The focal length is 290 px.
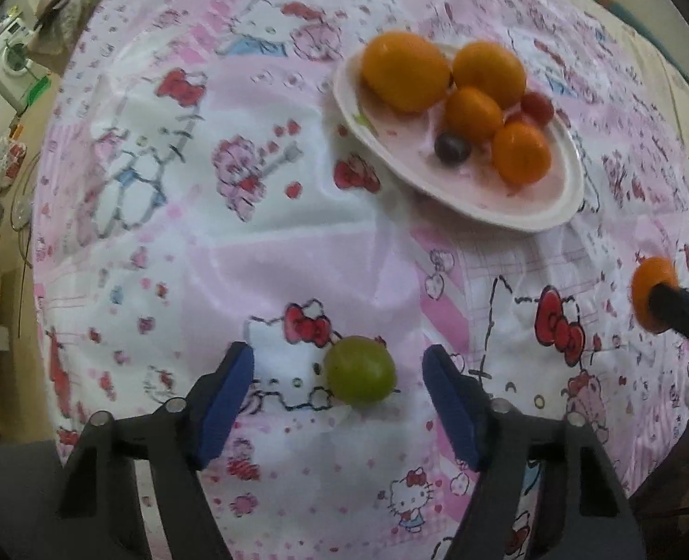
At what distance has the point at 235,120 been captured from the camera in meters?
0.147

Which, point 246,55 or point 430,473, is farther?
point 246,55

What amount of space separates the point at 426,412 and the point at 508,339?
6.6 cm

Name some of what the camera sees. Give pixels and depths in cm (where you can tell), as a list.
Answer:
- dark grape [452,148]: 16.1 cm
- washing machine [14,54]
- green fruit [360,369]: 11.5 cm
- white plate [564,208]: 14.2 cm

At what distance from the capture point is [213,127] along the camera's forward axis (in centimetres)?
14.4

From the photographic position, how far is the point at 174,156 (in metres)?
0.138

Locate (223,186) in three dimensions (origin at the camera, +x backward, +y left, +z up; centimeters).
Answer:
(-14.1, 6.6, 5.1)

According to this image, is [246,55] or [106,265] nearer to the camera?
[106,265]

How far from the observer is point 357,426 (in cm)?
12.2

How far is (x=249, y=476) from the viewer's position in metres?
0.106

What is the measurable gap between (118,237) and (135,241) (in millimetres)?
13

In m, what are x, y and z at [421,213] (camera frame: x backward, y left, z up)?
(-0.151, -0.042, 0.036)

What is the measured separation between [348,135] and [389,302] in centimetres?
10.0

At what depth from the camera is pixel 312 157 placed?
5.86 inches

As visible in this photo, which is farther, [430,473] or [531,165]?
[531,165]

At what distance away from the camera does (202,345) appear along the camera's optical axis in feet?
0.389

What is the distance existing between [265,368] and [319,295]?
0.142 ft

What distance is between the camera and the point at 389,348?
0.455 ft
